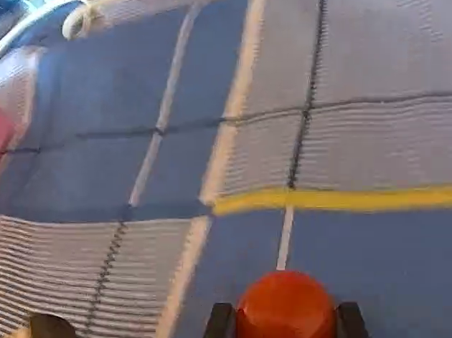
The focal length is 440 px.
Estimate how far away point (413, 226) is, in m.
0.14
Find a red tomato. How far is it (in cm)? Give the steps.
Location: (287, 311)
Edge pixels: (236, 322), (334, 322)
Span in pixels = 334 - 236 = 98 px
Physical span ≈ 2.5 cm
Depth = focal length × physical span / span in pixels = 440 × 2.5 / 98 = 11.2 cm
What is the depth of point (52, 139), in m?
0.24
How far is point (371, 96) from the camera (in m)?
0.17
